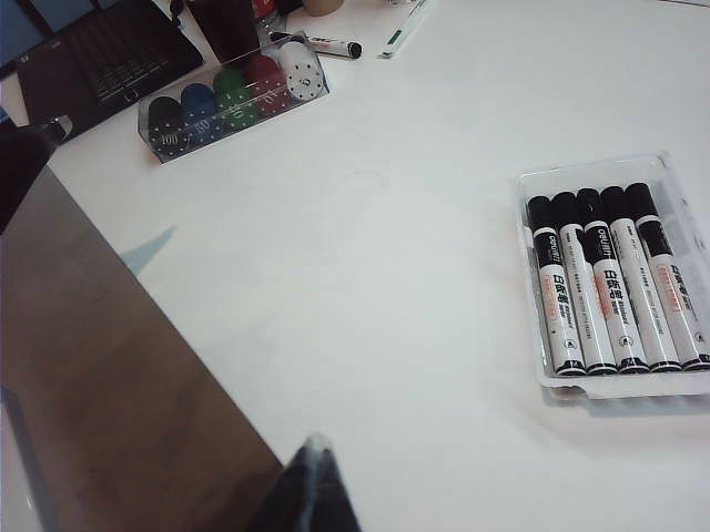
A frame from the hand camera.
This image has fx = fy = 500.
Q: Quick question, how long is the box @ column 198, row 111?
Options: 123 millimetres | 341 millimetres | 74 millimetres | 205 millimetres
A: 205 millimetres
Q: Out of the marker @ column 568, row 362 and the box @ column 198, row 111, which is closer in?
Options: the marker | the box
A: the marker
